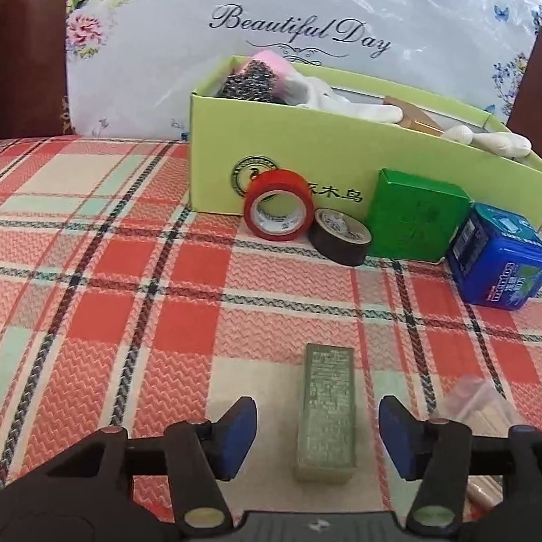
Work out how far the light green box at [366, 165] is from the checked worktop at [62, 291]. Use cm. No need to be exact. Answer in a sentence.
My estimate is 20 centimetres.

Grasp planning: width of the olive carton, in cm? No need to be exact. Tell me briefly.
Just about 2 centimetres.

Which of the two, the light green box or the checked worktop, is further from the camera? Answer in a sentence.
The light green box is farther.

